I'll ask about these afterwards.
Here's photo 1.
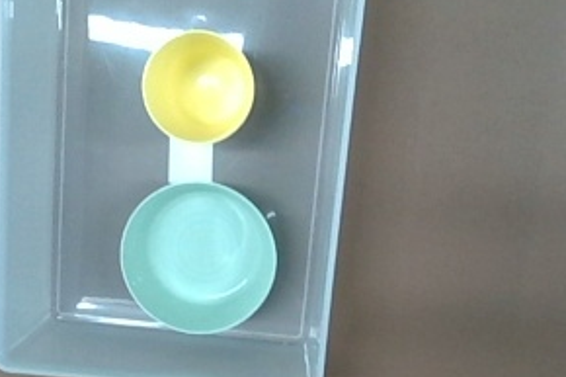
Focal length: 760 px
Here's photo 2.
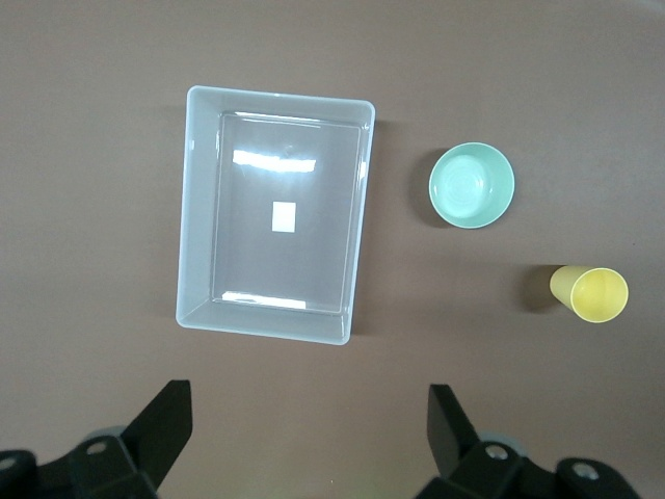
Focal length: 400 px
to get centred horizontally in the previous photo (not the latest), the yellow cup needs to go right.
